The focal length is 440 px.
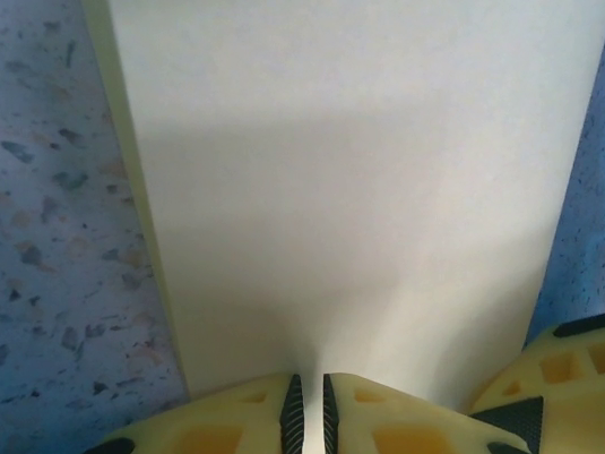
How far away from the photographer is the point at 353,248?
0.306 feet

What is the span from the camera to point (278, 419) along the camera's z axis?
0.07 meters

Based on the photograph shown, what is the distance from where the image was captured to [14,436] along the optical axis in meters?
0.07

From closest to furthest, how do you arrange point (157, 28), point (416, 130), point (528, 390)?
point (157, 28), point (416, 130), point (528, 390)

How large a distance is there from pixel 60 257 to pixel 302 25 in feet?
0.18

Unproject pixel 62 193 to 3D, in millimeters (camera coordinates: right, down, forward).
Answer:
(-35, -5, 64)

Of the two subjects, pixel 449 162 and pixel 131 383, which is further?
pixel 449 162

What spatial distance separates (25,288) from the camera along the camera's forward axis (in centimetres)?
6.3

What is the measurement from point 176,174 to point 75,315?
0.088 ft

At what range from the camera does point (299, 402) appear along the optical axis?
0.273ft

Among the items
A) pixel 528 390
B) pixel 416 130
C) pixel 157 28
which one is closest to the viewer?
pixel 157 28

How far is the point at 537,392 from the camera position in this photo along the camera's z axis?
0.12 m

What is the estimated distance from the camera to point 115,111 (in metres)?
0.07

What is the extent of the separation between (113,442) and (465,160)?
93mm

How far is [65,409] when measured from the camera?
0.224 ft

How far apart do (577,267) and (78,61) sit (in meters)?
0.17

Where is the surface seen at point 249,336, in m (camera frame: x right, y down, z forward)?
(-0.010, 0.021, 0.084)

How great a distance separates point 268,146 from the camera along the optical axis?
0.254 feet

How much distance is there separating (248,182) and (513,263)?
0.294ft

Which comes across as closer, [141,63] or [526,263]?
[141,63]

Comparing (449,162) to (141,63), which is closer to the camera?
(141,63)

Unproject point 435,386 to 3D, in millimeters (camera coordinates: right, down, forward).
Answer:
(36, 44, 119)

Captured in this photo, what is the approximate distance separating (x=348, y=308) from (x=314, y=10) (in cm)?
5.9
